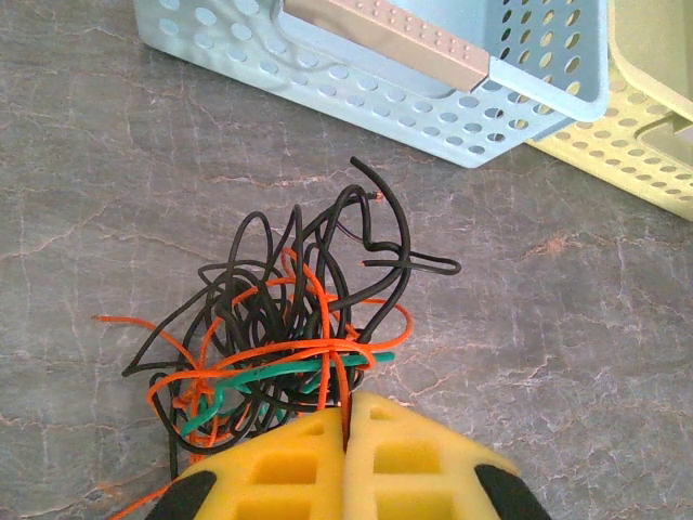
The distance separating the blue basket at column 357, row 98 and the grey table at column 108, row 217 is roughly 12.5 cm.
The z-distance from the camera to the grey table at column 108, row 217 is 17.9 cm.
Of the two, the blue basket at column 357, row 98 and the spot at column 416, row 471, the farther is the blue basket at column 357, row 98.
The camera's distance to the spot at column 78, row 355 comes out to 16.5 cm.
In this photo, of the spot at column 59, row 373 and the spot at column 276, row 186, the more distant one is the spot at column 276, row 186.
From where the picture was taken, the spot at column 668, row 163 is about 26.2 cm away.
